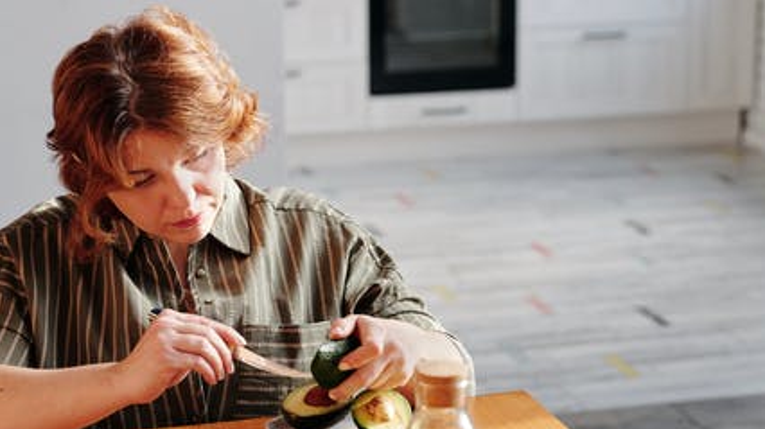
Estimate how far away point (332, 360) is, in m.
1.953
